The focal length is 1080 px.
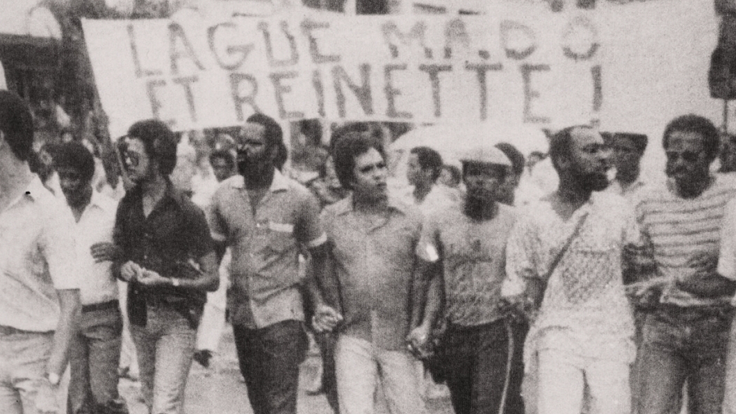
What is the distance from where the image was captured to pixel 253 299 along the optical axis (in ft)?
18.1

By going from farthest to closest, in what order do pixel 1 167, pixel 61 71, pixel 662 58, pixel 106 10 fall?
pixel 61 71 → pixel 106 10 → pixel 662 58 → pixel 1 167

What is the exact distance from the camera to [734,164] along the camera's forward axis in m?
8.97

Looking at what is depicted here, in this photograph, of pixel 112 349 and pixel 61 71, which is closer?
pixel 112 349

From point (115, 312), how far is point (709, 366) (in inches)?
120

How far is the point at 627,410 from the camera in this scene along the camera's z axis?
4.97 metres

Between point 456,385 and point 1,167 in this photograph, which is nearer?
point 1,167

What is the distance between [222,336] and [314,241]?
4.77 m

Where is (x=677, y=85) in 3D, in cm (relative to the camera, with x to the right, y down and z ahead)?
(205, -81, 719)

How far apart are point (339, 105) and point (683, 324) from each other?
10.5ft

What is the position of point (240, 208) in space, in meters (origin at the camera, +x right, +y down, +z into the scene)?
(-0.67, 0.01, 5.65)

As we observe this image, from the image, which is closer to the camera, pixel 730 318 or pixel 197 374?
pixel 730 318

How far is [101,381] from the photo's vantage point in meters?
5.59

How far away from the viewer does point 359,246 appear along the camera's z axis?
211 inches

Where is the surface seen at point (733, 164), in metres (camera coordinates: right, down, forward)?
(3.02, -0.35, 8.98)

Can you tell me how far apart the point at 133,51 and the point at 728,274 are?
4.48 meters

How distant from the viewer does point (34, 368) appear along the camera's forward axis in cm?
446

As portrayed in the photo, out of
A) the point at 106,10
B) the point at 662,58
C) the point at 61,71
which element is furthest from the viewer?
the point at 61,71

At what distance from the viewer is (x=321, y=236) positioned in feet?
18.2

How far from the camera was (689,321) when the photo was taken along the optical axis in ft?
17.2

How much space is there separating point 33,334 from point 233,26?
3.74 meters

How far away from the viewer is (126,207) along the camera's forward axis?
18.2 feet

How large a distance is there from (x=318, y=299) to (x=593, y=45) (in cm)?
305
